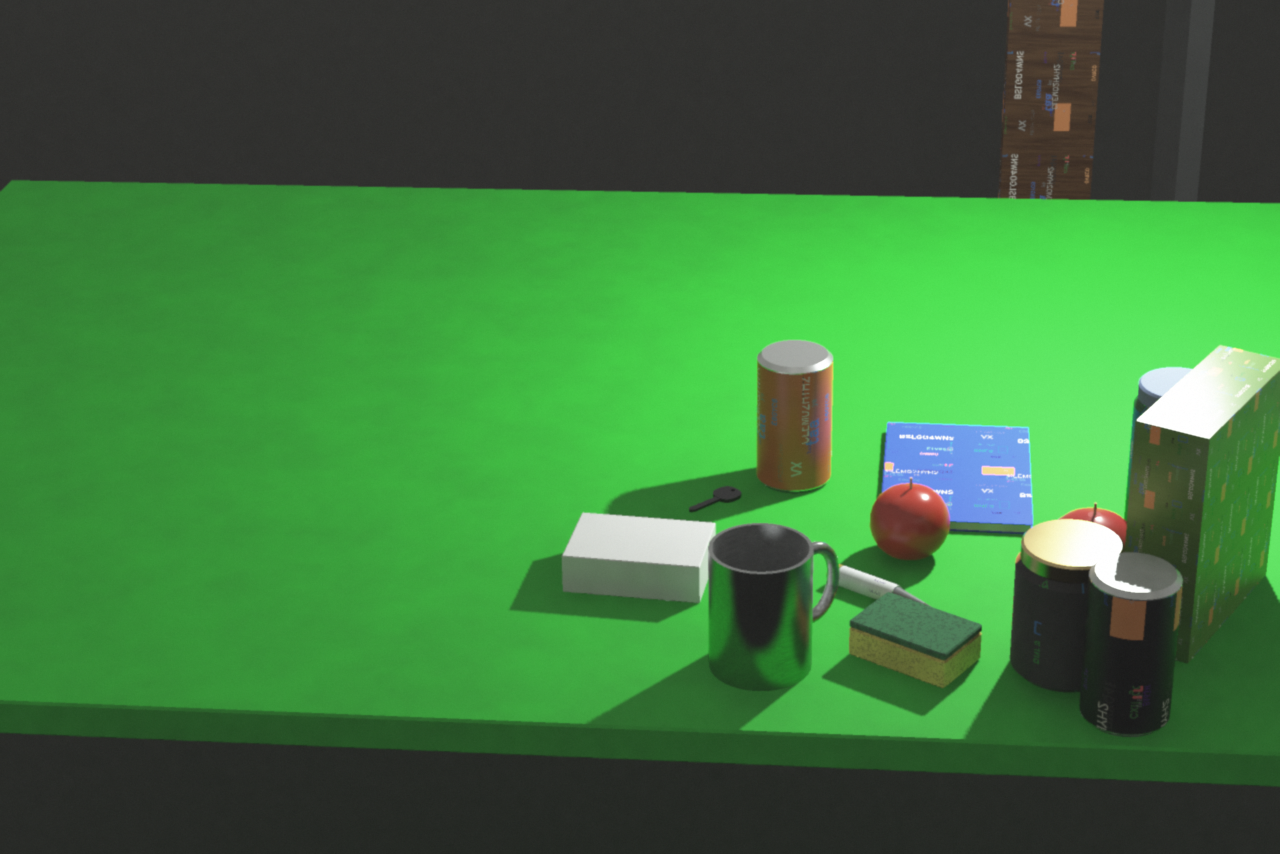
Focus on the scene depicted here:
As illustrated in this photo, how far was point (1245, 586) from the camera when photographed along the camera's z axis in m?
1.891

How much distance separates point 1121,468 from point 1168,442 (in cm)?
36.5

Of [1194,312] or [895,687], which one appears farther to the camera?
[1194,312]

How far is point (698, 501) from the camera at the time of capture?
2.068 metres

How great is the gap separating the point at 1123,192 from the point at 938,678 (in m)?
3.235

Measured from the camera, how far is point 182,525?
6.710ft

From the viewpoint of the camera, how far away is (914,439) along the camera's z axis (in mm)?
2148

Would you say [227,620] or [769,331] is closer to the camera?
[227,620]

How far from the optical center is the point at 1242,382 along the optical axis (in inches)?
71.44

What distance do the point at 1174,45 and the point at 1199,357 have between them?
5.811ft

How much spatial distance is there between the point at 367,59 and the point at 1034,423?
383.8 cm

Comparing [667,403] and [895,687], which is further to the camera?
[667,403]

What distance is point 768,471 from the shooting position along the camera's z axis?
2.076 meters

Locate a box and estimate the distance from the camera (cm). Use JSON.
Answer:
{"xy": [638, 557], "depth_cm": 191.0}

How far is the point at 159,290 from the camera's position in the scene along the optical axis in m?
2.526

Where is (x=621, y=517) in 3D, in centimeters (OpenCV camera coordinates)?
(-1.5, 7.6, 197.2)

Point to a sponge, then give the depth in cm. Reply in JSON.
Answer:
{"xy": [915, 639], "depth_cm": 179.3}

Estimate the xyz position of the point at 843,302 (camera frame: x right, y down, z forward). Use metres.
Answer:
(0.212, -0.130, 2.463)

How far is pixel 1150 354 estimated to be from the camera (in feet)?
7.649
